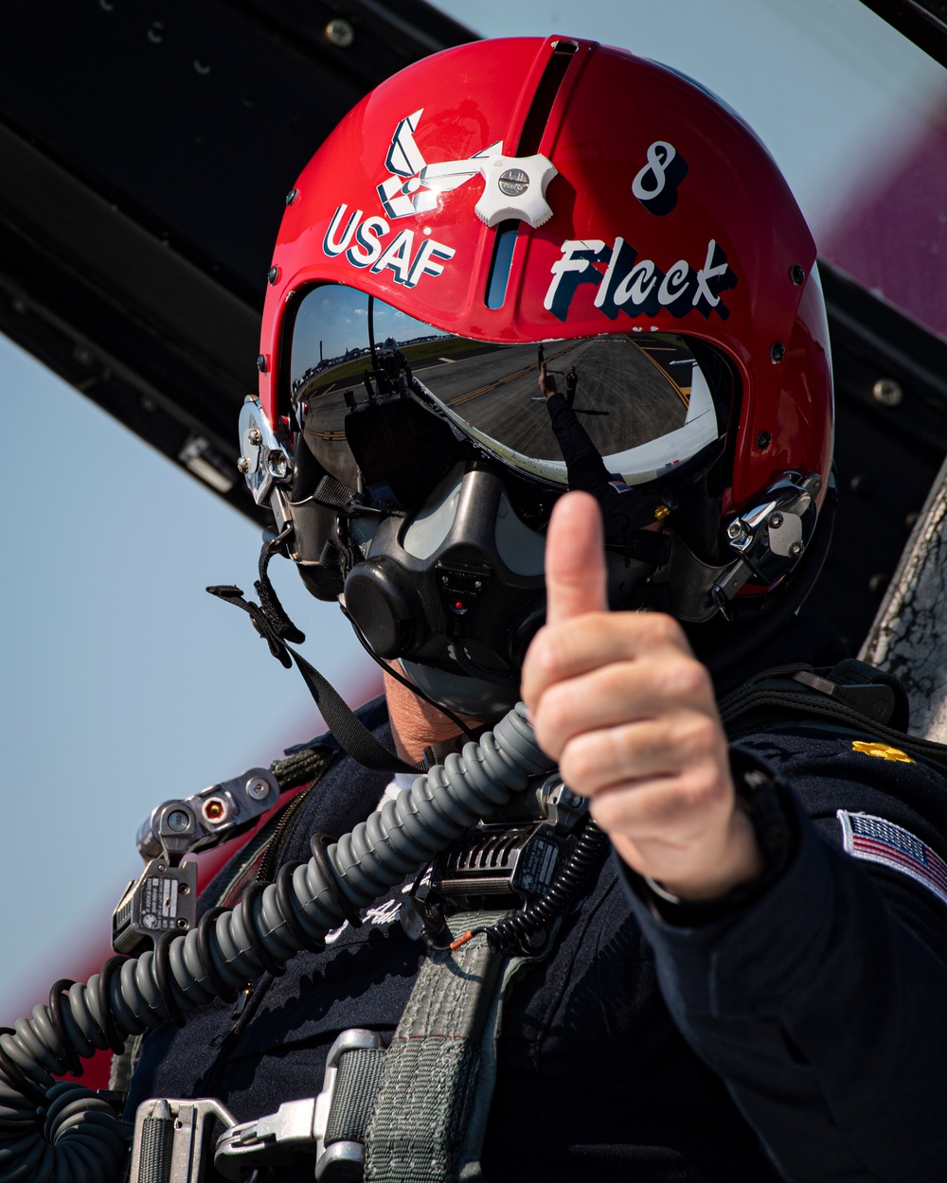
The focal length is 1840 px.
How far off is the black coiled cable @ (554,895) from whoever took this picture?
748 millimeters
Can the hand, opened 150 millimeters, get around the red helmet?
no
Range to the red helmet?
832 millimeters
